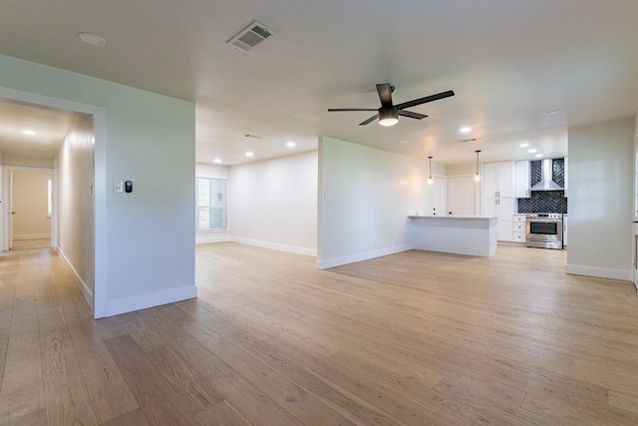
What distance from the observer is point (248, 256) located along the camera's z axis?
680 cm

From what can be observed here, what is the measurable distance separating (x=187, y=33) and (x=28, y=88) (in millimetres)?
1723

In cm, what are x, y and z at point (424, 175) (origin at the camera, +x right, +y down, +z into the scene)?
(303, -109, 866)

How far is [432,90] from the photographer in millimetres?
3379

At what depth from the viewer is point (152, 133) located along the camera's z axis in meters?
3.49

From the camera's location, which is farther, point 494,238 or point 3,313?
point 494,238

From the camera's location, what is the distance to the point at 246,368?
216 cm

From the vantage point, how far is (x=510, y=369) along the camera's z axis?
2.15m

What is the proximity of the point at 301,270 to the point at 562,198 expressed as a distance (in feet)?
24.9

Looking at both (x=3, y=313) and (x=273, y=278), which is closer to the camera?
(x=3, y=313)

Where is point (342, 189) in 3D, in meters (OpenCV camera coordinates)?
(0.47, -0.48, 5.97)

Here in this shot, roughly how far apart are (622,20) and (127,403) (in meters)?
4.14

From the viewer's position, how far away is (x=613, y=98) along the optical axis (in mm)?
3693

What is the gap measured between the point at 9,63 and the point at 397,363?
4.12 m

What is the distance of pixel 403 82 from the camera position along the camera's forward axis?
3.16 metres

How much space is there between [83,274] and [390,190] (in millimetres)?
6035

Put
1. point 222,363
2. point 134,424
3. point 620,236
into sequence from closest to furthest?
1. point 134,424
2. point 222,363
3. point 620,236

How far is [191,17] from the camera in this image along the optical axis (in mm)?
2088

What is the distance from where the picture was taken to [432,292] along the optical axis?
4.02 metres

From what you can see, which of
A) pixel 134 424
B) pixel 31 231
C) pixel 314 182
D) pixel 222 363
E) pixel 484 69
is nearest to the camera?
pixel 134 424

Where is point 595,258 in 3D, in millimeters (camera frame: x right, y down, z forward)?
(4491, 744, 4875)

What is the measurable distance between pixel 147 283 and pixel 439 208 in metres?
8.54

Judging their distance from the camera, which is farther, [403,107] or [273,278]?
[273,278]
